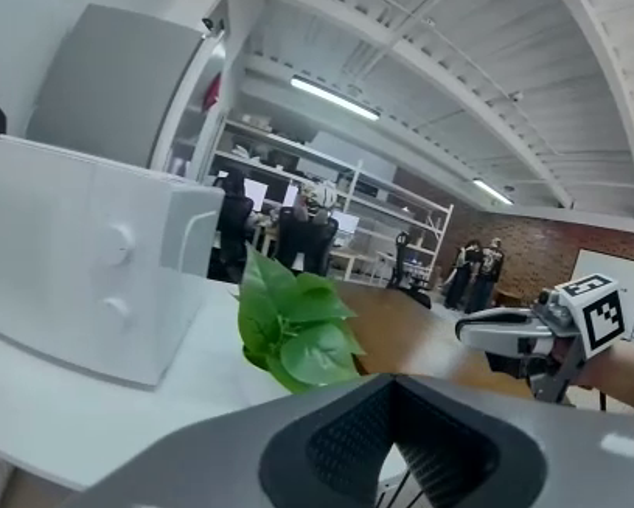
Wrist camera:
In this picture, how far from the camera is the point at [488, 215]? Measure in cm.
457.4cm from the camera.
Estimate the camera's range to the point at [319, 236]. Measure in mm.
That's 2082mm.
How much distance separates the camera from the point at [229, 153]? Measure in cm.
I'd estimate 316.8cm.
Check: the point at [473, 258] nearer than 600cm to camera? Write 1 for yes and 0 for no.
1
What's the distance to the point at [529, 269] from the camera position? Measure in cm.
Looks like 336.3cm.
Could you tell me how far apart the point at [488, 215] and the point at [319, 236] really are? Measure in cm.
Roughly 476.4cm.
